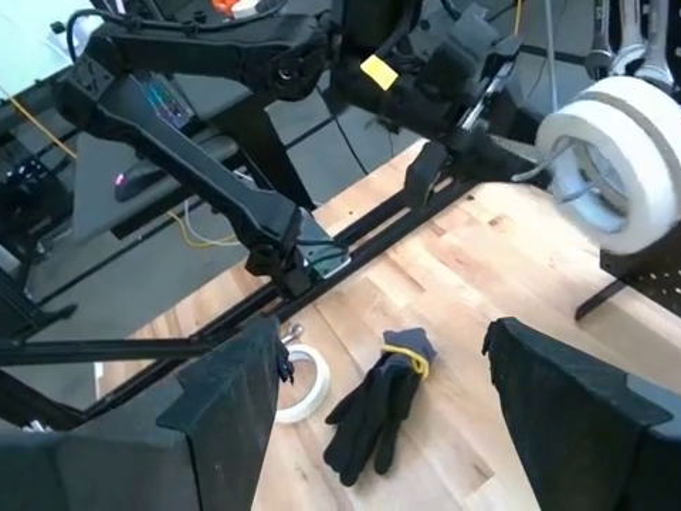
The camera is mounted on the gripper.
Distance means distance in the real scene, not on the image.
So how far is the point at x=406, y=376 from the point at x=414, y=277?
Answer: roughly 18.2 centimeters
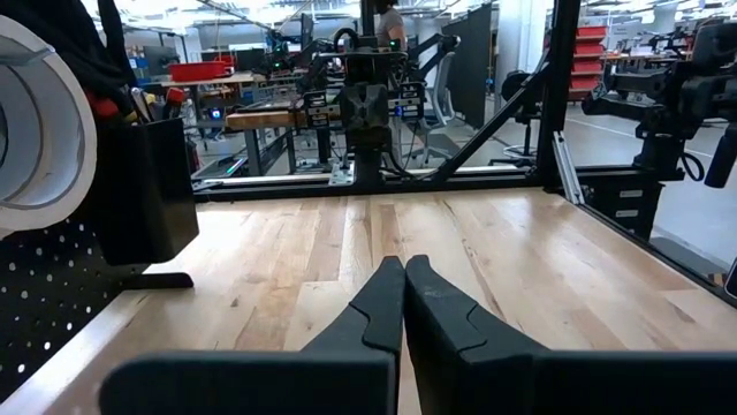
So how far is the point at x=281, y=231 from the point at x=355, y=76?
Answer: roughly 27.4 centimeters
